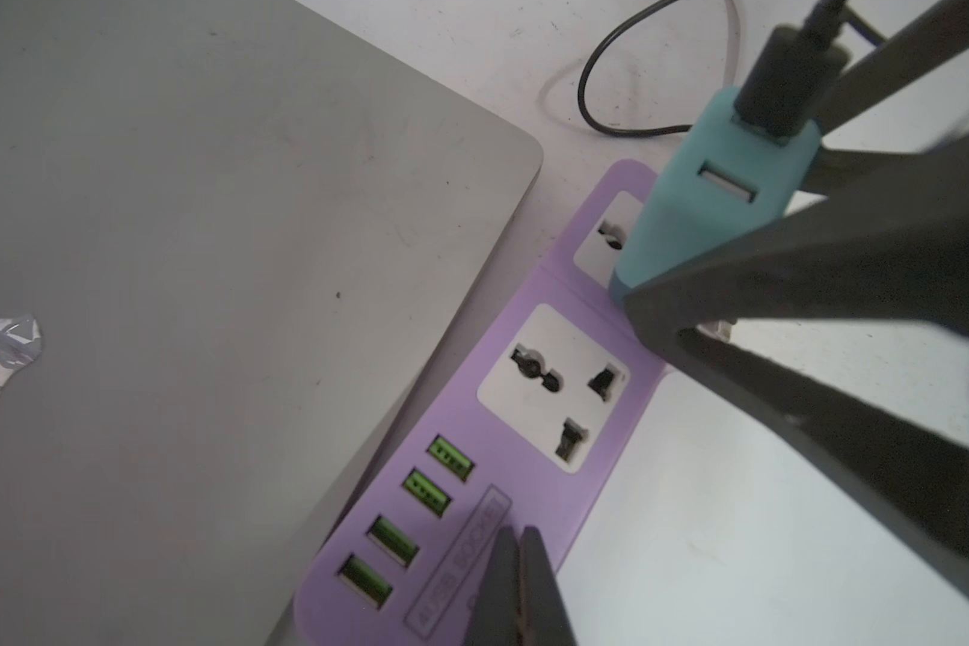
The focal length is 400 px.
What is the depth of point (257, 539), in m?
0.110
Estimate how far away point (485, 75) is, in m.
0.186
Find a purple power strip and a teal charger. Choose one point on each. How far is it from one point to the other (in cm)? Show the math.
Purple power strip: at (515, 491), depth ≈ 10.0 cm
Teal charger: at (728, 183), depth ≈ 9.2 cm
Gap across the image ≈ 8.4 cm
Depth gap = 10.0 − 9.2 = 0.8 cm
Total distance = √(gap across the image² + depth gap²) = √(8.4² + 0.8²) = 8.4 cm
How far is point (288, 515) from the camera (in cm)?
11.3
